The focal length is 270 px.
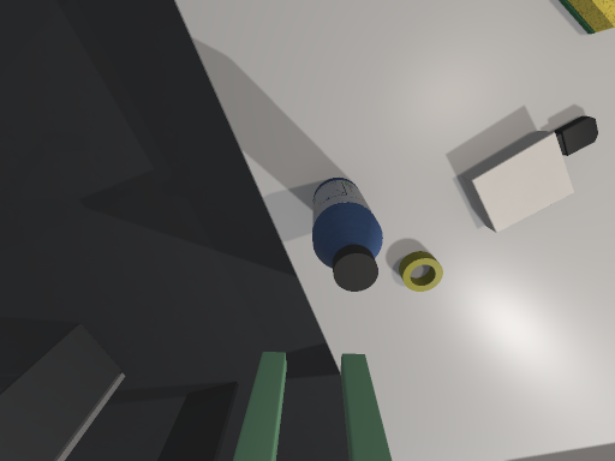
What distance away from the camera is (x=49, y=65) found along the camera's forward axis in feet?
3.543

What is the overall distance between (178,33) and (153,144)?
1.478 feet

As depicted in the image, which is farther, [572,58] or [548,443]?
[548,443]

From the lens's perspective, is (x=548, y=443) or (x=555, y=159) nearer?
(x=555, y=159)

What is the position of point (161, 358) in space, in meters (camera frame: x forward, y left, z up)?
(1.715, 0.928, -0.814)

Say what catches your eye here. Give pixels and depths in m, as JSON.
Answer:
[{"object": "bottle", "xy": [346, 234], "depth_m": 0.196}, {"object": "box", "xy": [519, 180], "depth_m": 0.289}, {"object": "plug", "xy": [577, 135], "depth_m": 0.281}]

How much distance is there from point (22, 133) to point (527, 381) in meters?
1.904

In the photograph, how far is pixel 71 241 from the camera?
1396mm

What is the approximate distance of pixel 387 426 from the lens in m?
0.496

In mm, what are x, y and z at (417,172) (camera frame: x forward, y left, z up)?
(311, -127, 67)

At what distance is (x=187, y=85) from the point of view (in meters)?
1.097

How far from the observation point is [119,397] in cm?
187.7

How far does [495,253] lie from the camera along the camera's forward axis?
35.1 cm

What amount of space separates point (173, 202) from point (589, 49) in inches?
54.50

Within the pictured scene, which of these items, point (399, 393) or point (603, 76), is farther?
point (399, 393)

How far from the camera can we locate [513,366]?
42.9 cm

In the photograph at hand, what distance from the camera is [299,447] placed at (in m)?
2.056

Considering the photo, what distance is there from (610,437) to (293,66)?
2.687 feet
